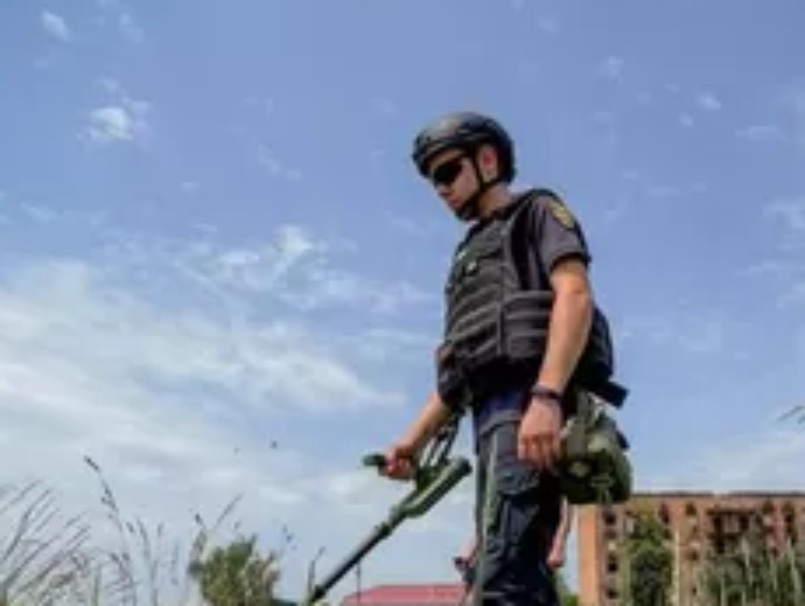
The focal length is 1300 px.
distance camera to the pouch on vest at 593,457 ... 3.1 meters
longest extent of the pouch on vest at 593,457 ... 0.3 meters
